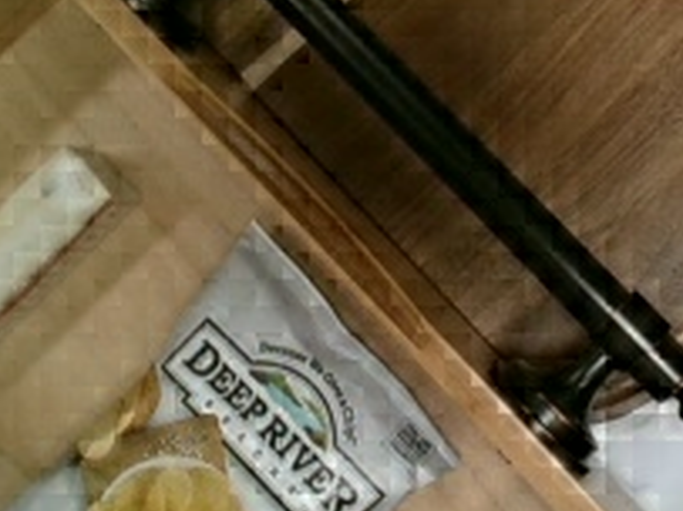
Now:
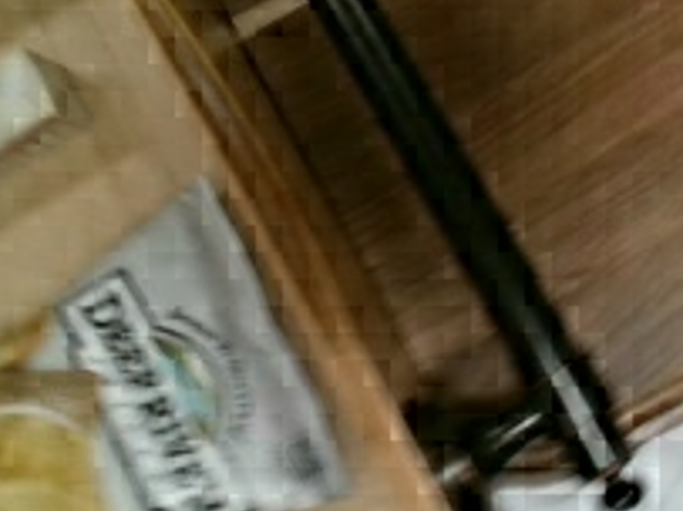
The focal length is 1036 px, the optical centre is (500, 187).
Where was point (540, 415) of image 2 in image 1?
[606, 356]
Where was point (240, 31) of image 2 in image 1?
[250, 83]
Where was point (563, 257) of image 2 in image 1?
[590, 213]
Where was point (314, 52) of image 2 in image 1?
[320, 85]
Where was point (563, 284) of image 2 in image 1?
[596, 237]
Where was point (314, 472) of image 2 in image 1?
[424, 451]
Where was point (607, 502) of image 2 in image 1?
out of view
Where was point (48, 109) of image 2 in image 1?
[104, 196]
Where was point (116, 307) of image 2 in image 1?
[212, 353]
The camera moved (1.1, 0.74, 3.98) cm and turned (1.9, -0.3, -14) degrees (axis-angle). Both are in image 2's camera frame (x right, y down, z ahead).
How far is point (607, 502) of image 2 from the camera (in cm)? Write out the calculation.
Match in image 1: out of view, so can't triangulate
Depth ≈ 33.2 cm
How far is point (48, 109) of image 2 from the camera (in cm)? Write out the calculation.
Match in image 1: (104, 196)
Lens distortion: small
Corrected for the turn = (104, 196) rotated by (-1.9, 0.3, 14) degrees = (116, 135)
Shift in x = 116 - 48 = 68 px
Pixels from centre = 116 - 500 = -384 px
Depth = (focal length × move right - pixels from centre × move ahead) / shift = (1036 × 1.1 - (-384) × 3.98) / 68 = (1139.6 - (-1528.32)) / 68 = 2667.92 / 68 = 39.2 cm
